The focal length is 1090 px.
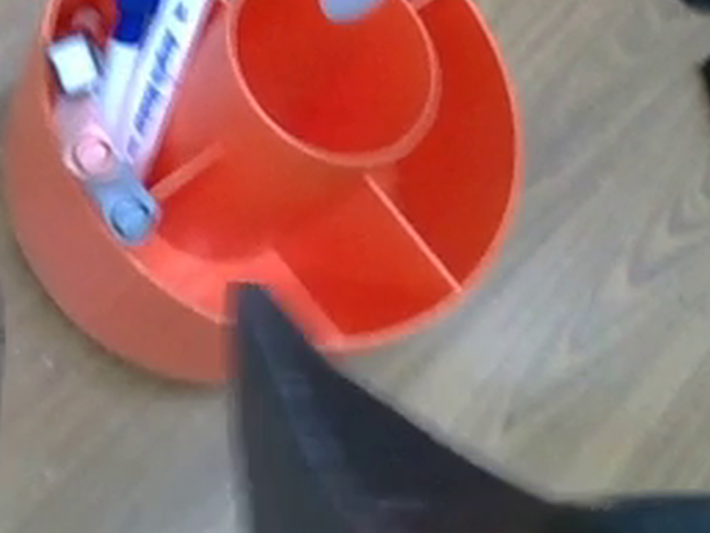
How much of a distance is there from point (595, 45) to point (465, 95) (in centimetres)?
16.5

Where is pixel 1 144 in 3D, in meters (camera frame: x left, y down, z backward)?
(0.123, -0.042, -0.361)

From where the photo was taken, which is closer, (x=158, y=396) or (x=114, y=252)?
(x=114, y=252)

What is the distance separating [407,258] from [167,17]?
0.325ft

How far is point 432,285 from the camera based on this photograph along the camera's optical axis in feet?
1.054

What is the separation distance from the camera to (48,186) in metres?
0.285

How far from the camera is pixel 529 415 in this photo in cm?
43.3

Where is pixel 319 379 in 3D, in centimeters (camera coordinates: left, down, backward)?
(0.4, 1.1, -10.9)

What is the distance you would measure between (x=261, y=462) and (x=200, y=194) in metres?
0.215

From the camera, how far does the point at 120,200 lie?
0.242 metres

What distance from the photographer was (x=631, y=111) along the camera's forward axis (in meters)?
0.503

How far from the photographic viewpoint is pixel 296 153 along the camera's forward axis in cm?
28.0

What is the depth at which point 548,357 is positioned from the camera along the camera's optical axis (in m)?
0.444

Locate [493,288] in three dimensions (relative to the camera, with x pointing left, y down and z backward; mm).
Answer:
(-52, 8, -441)

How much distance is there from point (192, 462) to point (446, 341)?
0.370 ft

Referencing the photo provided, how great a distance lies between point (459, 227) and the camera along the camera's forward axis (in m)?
0.350

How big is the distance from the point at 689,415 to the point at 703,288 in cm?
5.7

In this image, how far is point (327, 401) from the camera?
0.102 metres

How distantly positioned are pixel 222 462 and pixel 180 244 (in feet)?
0.250
